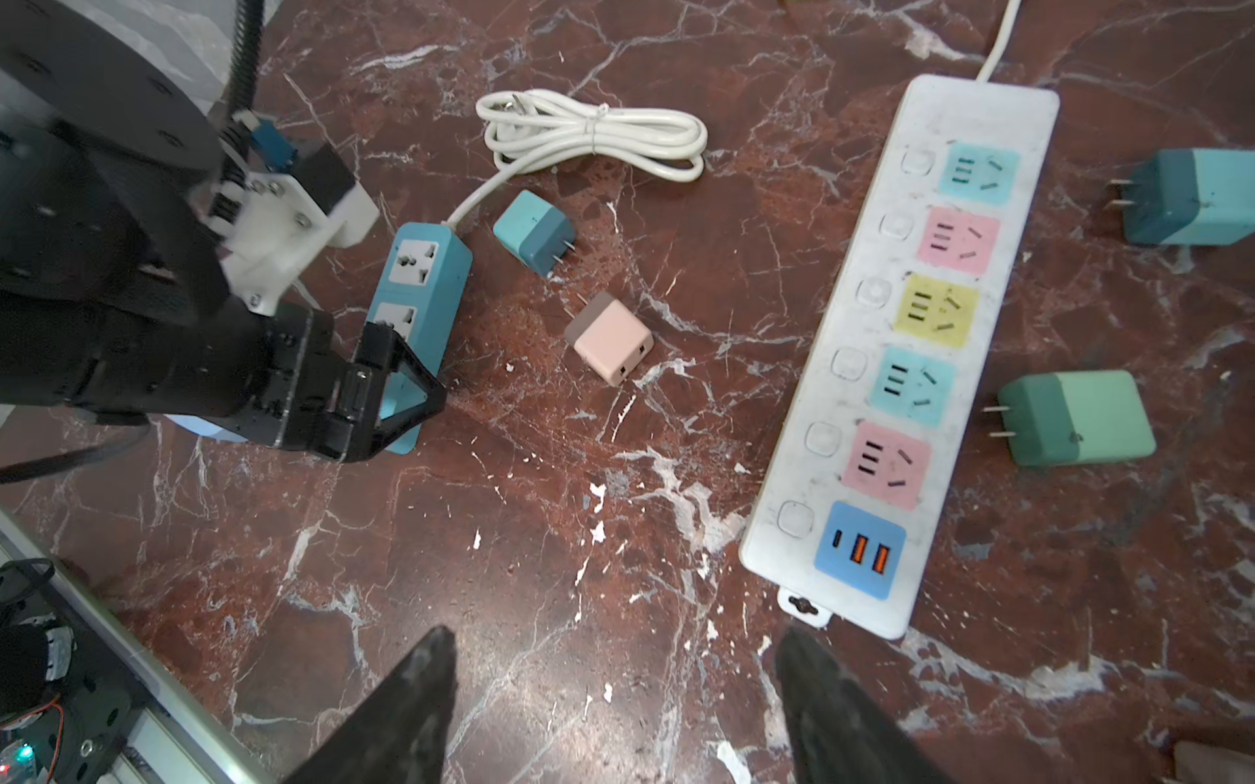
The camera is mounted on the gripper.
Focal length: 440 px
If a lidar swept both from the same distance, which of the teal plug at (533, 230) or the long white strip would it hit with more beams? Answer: The long white strip.
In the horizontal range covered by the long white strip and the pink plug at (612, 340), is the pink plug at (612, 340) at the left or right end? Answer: Left.
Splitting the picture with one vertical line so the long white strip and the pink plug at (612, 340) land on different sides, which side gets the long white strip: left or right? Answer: Right.
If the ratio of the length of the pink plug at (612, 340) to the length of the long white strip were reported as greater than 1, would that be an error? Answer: Yes.
